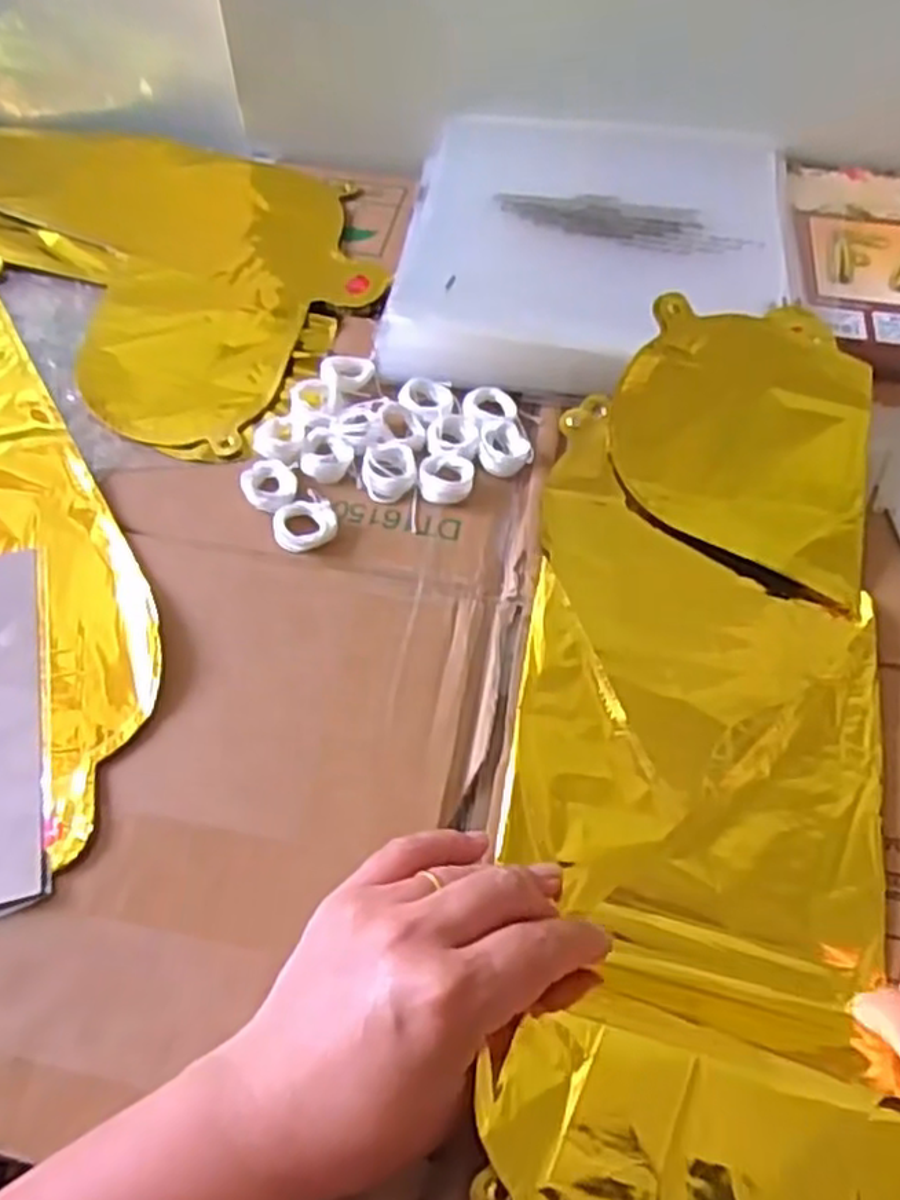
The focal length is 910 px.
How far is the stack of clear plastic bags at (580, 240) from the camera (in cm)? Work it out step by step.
Endpoints: (398, 259), (788, 259)
Real size ≈ 22.2 cm
Size in the image = 788 − 398 = 390 px
Distance = focal length × real size / size in the image = 910 × 22.2 / 390 = 51.8 cm
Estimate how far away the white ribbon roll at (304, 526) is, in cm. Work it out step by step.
Endpoints: (272, 526), (338, 526)
Real size ≈ 3.1 cm
Size in the image = 338 − 272 = 66 px
Distance = focal length × real size / size in the image = 910 × 3.1 / 66 = 42.7 cm
